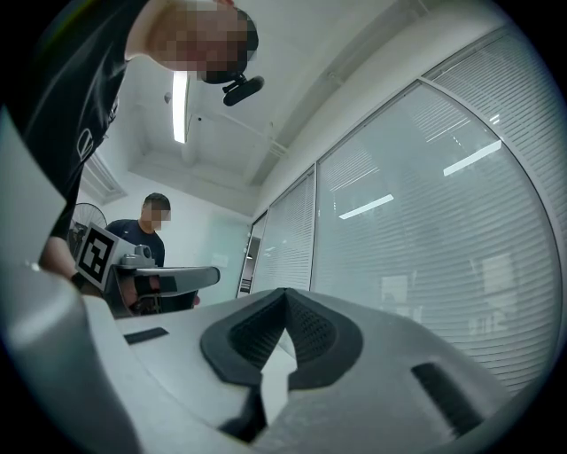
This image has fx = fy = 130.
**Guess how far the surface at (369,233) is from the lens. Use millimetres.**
548 mm

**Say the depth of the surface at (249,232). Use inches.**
105.2 in

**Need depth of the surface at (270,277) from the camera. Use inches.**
48.9 in

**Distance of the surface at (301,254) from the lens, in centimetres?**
95.5 cm

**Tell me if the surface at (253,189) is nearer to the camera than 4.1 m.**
Yes

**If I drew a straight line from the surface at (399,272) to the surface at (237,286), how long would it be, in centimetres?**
246.7 cm

